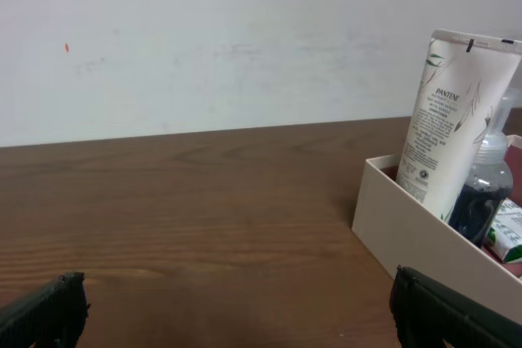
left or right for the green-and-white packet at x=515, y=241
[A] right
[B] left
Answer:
[A] right
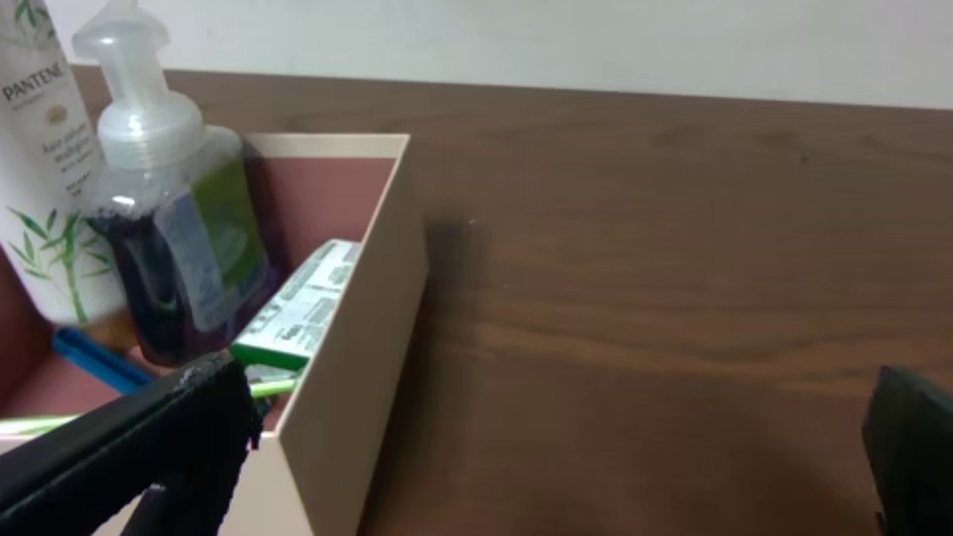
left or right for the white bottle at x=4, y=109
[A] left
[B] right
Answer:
[A] left
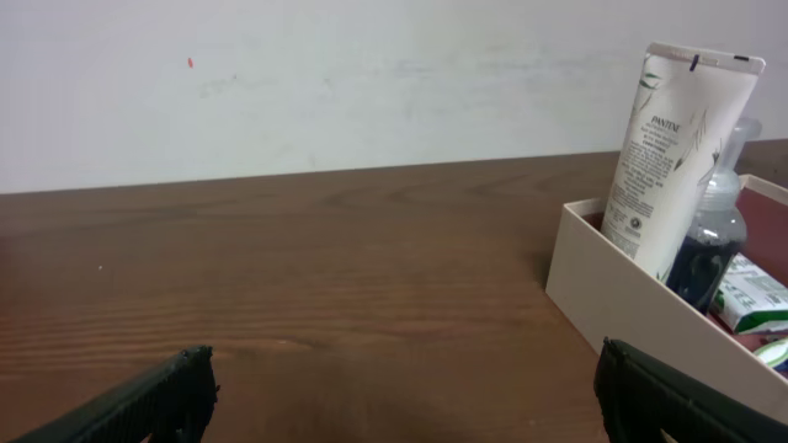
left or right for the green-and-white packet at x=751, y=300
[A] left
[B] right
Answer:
[B] right
